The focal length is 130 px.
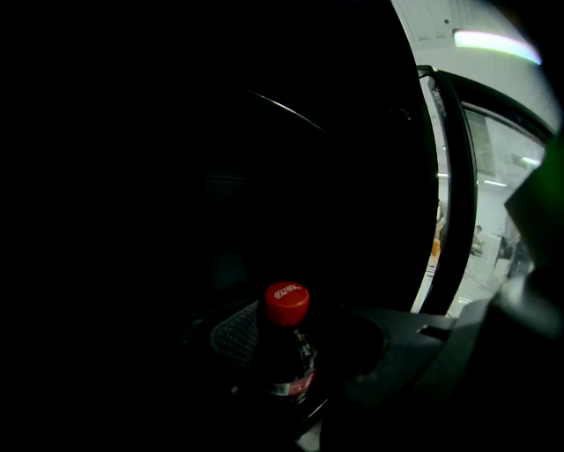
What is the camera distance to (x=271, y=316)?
0.247ft
